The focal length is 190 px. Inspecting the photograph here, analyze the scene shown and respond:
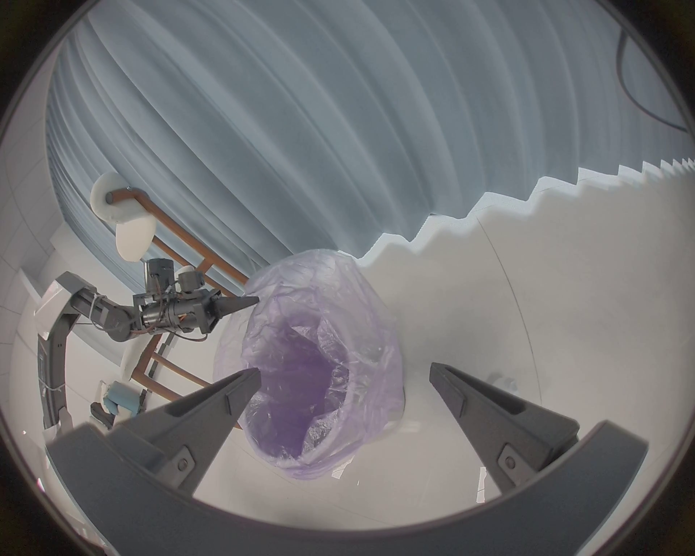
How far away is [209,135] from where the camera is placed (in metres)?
0.411

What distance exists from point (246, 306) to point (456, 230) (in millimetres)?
594

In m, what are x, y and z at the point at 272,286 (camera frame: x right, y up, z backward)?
(-0.110, -0.010, -0.267)

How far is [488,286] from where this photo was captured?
37.2cm

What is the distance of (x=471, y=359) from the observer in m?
0.310

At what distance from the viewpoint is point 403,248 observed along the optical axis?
2.027 feet

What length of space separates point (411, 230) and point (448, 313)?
0.912 ft

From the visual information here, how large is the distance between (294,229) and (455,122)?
60.4 cm

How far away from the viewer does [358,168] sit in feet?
1.554

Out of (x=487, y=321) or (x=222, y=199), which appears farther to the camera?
(x=222, y=199)

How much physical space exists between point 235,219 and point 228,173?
20.1cm

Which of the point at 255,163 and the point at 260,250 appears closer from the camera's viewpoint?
the point at 255,163

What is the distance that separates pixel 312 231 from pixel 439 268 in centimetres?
47.7

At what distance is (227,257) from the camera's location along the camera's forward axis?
33.37 inches

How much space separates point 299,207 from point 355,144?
33.8 centimetres

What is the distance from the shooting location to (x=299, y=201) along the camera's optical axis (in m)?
0.638

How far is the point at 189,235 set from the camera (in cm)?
42.0

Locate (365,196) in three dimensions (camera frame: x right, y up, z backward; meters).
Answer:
(0.062, 0.272, -0.576)

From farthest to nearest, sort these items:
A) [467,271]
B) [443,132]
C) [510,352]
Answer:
[467,271] > [443,132] > [510,352]

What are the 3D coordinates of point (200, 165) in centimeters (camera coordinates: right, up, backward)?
(-52.6, 41.4, -50.2)

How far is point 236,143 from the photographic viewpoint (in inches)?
18.53

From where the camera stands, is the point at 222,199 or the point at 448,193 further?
the point at 222,199

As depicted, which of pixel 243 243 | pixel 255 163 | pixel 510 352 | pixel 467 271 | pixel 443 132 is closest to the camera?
pixel 510 352
